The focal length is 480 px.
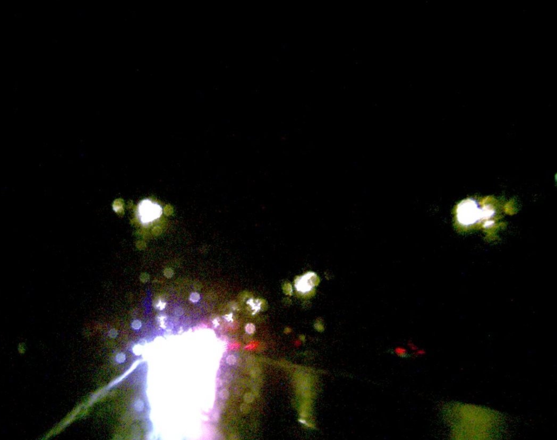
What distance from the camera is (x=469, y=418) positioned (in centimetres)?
1026

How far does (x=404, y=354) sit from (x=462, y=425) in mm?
31931

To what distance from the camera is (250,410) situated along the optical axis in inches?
434

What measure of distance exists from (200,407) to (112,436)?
403 centimetres

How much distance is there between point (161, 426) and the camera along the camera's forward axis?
8.80m

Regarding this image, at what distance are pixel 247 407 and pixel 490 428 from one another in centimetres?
506

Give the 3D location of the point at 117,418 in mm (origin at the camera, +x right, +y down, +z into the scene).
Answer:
(-3421, 4118, 9349)

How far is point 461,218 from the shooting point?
211 ft

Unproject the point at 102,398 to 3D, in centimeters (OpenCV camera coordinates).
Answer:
(-501, 491, 1254)

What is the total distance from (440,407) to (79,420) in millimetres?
8359

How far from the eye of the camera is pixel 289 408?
11309 mm

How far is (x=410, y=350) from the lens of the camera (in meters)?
39.2

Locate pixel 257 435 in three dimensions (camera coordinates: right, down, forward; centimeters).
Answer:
(-33, 369, 808)

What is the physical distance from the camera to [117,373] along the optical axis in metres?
20.2

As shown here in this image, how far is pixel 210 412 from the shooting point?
1080cm

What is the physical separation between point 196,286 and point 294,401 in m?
30.7

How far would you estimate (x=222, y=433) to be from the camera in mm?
8082
